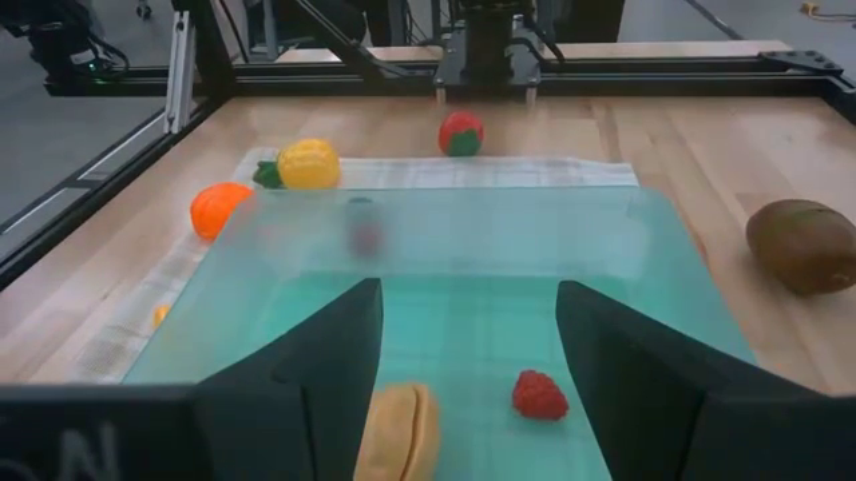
**Question:** Distance-wise, which is closer to the fingertips: the small red strawberry at (x=539, y=400) or the brown kiwi at (x=800, y=235)?
**Answer:** The small red strawberry.

